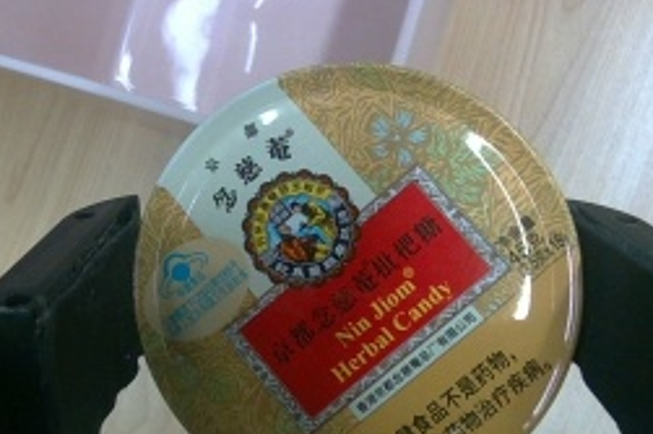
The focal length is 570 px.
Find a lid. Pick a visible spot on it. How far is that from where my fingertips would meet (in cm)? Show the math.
Where the fingertips would meet: pixel (342, 253), depth: about 11.4 cm
Lid: pixel (357, 253), depth: about 8.2 cm
Forward = object depth - fingertip depth = 8.2 - 11.4 = -3.2 cm
Right of the fingertips: about 0.0 cm
Down from the fingertips: about -0.2 cm
Straight-line distance = sqrt(forward^2 + right^2 + down^2) = sqrt((-3.2)^2 + 0.0^2 + (-0.2)^2) = 3.2 cm
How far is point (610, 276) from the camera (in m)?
0.082
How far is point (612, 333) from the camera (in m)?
0.082
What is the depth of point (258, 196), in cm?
8.3
